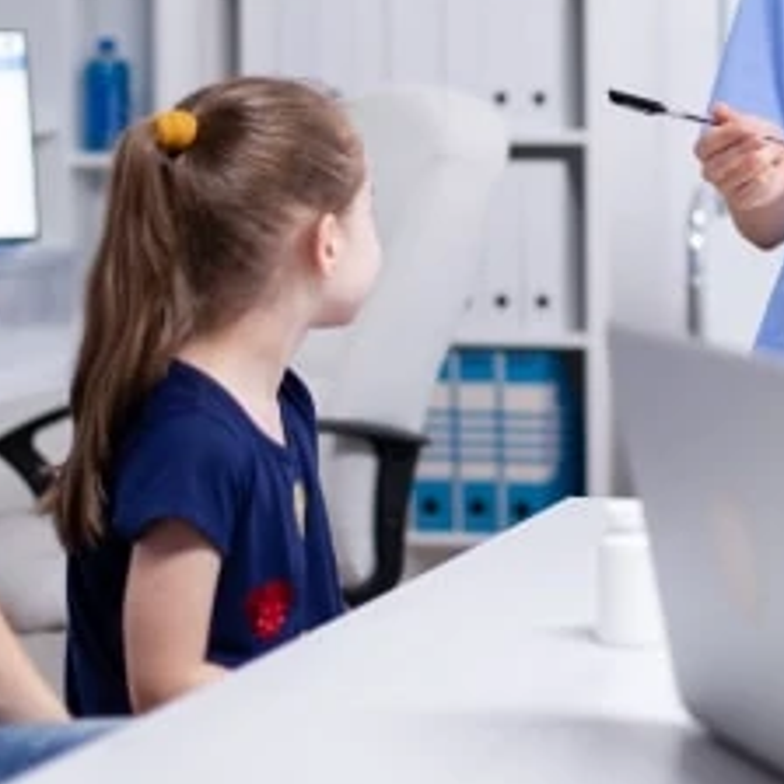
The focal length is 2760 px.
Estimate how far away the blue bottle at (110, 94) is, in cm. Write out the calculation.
Edge pixels: (106, 36), (106, 151)
True size ≈ 21.7 cm
Size in pixels = 151 - 36 = 115 px
Depth = focal length · true size / size in pixels = 2760 · 21.7 / 115 = 520.8 cm
